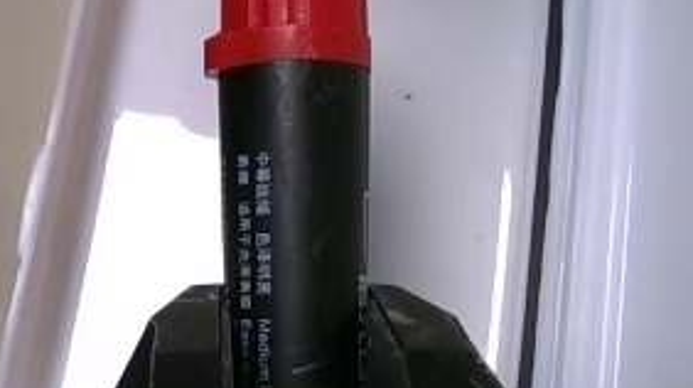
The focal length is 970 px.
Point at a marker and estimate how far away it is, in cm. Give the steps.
Position in the image: (293, 40)
Edge pixels: (228, 277), (363, 277)
Size in the image = 363 − 228 = 135 px
Real size ≈ 1.5 cm
Distance from the camera = focal length × real size / size in the image = 970 × 1.5 / 135 = 10.8 cm
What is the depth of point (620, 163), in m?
0.154
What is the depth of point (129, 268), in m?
0.168
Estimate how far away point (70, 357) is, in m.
0.165
